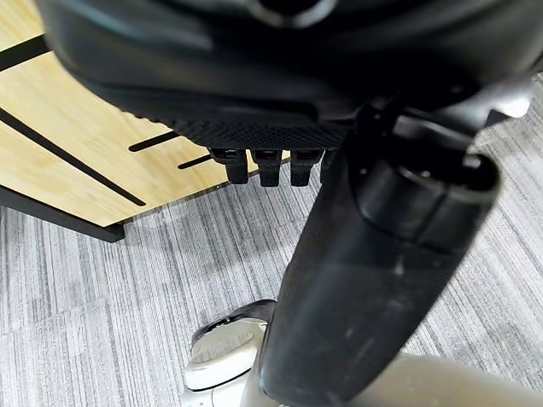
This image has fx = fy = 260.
Could you estimate how far the spot at x=251, y=212 is from the camera? Report lengths in centimeters. Leave out the unit.
Answer:
70.2
I want to know how far the spot at x=102, y=202 is from the camera. Report lengths in centimeters. Leave out the unit.
Answer:
56.8
From the spot at x=89, y=348, how far is the spot at x=111, y=159? Report lengths in centimeters. Leave out the unit.
Answer:
48.8
farther from camera: the spot at x=277, y=383 than the spot at x=509, y=300?
Answer:
no
What's the distance from my viewpoint to the spot at x=82, y=106? Report lengths in centimeters. Leave out the unit.
Answer:
35.0
How much more remote from the camera is the spot at x=89, y=348 than the spot at x=111, y=159? Report lengths in centimeters. Leave out the unit.
Answer:
17.2
Length of the straight line joining the spot at x=102, y=202 and the spot at x=277, y=383? Report lengths in centimeters. Leave out the unit.
Answer:
60.3
Calculate the distance from the spot at x=509, y=300 to the spot at x=251, y=212. Report lengths in centimeters. Leave out the unit.
Answer:
64.7
